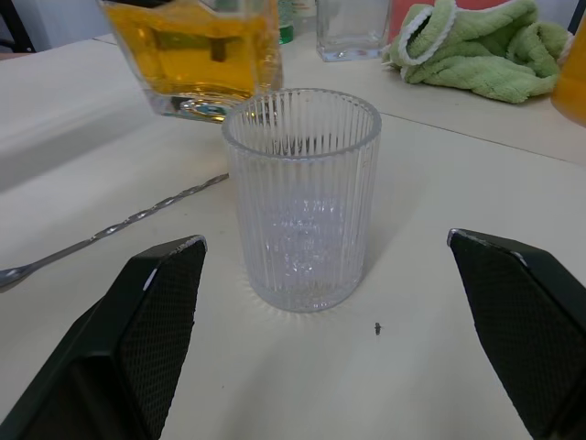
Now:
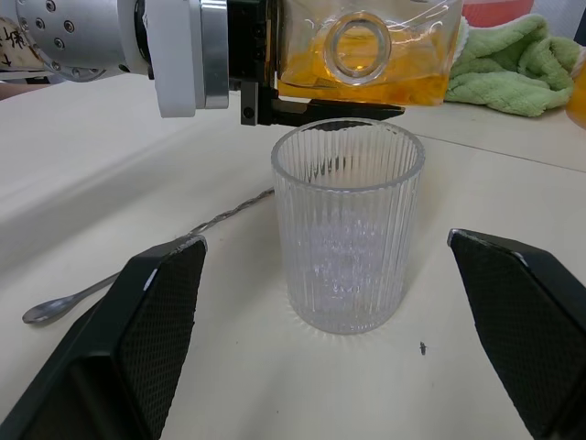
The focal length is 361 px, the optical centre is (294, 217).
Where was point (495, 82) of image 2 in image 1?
[481, 66]
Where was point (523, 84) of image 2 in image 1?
[508, 70]
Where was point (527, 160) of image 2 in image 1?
[506, 146]
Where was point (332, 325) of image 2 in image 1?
[287, 303]
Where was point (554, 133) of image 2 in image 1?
[536, 120]
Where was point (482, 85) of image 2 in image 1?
[468, 69]
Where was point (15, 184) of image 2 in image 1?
out of view
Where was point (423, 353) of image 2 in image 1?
[377, 333]
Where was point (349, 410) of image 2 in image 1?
[295, 387]
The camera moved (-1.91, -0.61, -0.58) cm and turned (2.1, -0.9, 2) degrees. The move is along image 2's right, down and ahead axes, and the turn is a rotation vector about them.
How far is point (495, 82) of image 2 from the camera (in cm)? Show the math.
In image 1: (481, 66)
Lens distortion: small
Corrected for the turn = (481, 66) rotated by (-2.1, 0.9, -2) degrees = (480, 74)
Parallax in x = 480 - 495 = -15 px
Pixels from centre = 480 - 294 = 186 px
Depth = (focal length · move right - pixels from centre · move ahead) / parallax = (361 · (-1.91) - 186 · (-0.58)) / (-15) = (-689.51 - (-107.88)) / (-15) = -581.63 / (-15) = 38.8 cm
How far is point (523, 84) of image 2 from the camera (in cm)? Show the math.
In image 1: (508, 70)
Lens distortion: small
Corrected for the turn = (508, 70) rotated by (-2.1, 0.9, -2) degrees = (508, 77)
Parallax in x = 508 - 523 = -15 px
Pixels from centre = 508 - 294 = 214 px
Depth = (focal length · move right - pixels from centre · move ahead) / parallax = (361 · (-1.91) - 214 · (-0.58)) / (-15) = (-689.51 - (-124.12)) / (-15) = -565.39 / (-15) = 37.7 cm
